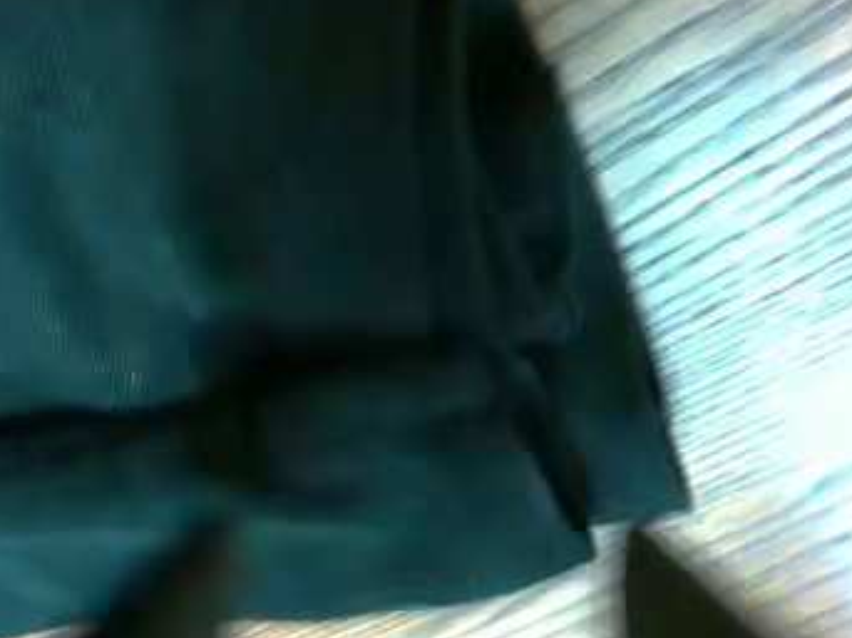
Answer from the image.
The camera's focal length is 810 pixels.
Need the left-right offset of the black fabric located at <155, 264> wrt the fingertips. Give it in mm.
41 left
In the wrist camera, up or down from the end effector centerline, how far is the black fabric located at <155, 264>, in mm?
18 up
Estimate the distance from the camera to the black fabric located at <155, 264>. Give it in mm.
126
